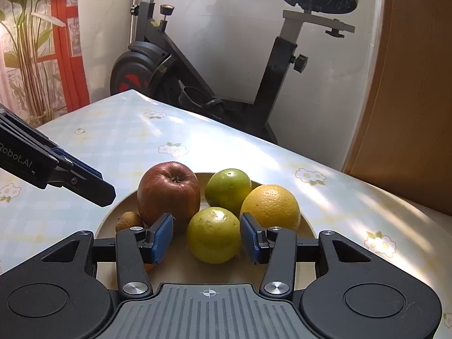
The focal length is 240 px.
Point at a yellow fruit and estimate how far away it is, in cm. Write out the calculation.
Position in the image: (272, 204)
Edges: (242, 204), (299, 208)
Apparent size = sqrt((299 - 242)^2 + (208 - 204)^2) = 57 px
True size ≈ 4.9 cm
Depth = focal length * true size / apparent size = 240 * 4.9 / 57 = 20.6 cm
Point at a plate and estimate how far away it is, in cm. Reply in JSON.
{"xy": [179, 266], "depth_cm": 19.3}
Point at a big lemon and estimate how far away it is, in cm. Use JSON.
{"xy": [213, 230], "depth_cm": 18.1}
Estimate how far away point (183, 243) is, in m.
0.21
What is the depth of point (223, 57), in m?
1.03
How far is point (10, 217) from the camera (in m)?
0.22
